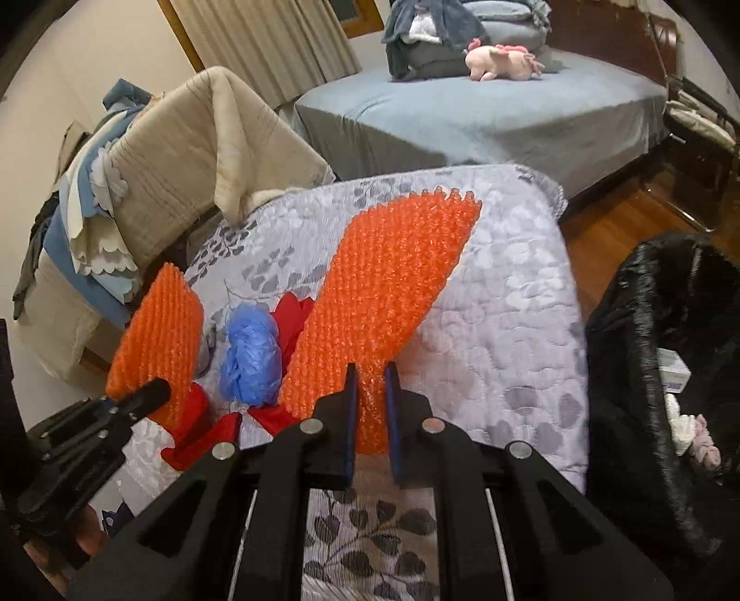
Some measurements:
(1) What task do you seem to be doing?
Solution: I seem to be picking up packing material from a covered surface, perhaps to put it in the nearby bin.
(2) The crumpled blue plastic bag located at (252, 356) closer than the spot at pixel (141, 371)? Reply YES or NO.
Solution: NO.
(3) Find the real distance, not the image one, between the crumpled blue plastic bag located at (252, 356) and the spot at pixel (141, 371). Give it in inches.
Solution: 3.7 inches.
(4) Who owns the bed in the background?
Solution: I can't tell from the photo who owns the bed.
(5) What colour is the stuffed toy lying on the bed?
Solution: The stuffed toy on the bed is pink.
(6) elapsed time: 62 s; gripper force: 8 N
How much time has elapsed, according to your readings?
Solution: The elapsed time is 62 s.
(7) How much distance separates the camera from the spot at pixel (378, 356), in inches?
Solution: 4.6 inches.
